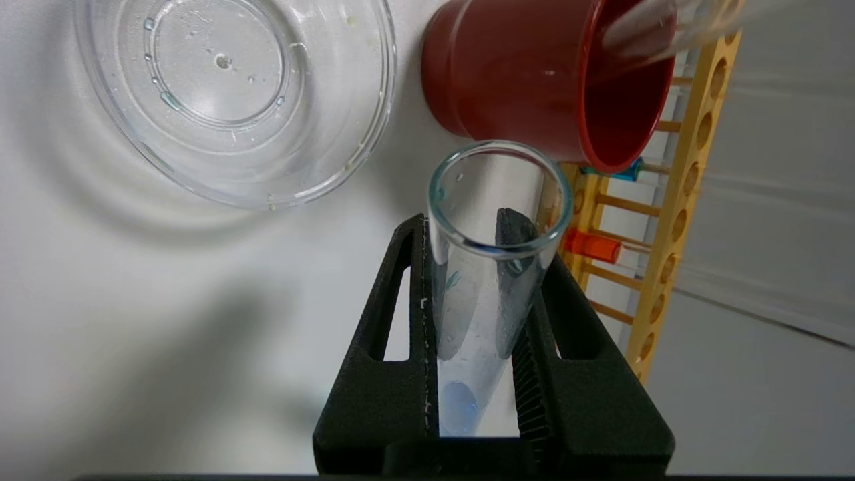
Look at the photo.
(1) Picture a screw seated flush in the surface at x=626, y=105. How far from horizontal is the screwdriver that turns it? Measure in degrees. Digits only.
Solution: 15
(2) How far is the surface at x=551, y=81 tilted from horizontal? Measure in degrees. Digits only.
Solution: 85
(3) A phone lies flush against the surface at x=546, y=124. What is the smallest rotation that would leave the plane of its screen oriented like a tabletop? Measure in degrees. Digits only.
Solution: 85
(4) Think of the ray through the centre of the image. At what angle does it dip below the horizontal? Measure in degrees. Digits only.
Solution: 43
